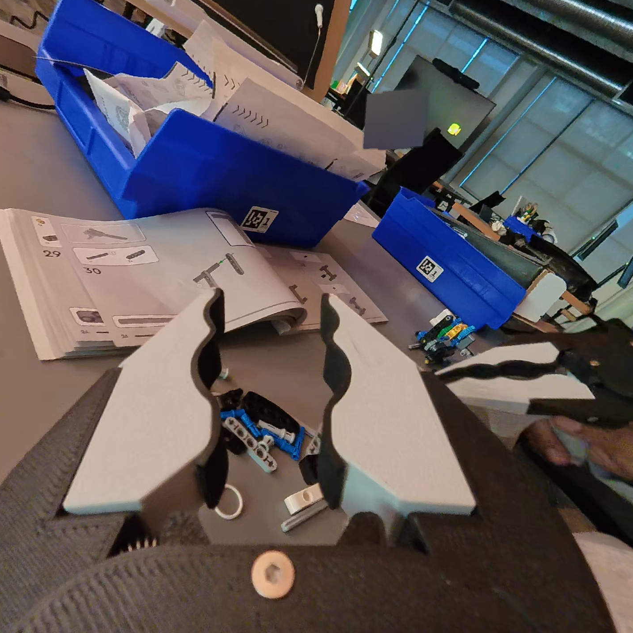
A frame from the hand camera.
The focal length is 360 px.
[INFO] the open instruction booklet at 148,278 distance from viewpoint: 24.0cm.
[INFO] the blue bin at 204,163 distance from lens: 27.4cm.
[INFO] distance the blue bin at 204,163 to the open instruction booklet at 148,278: 10.2cm.
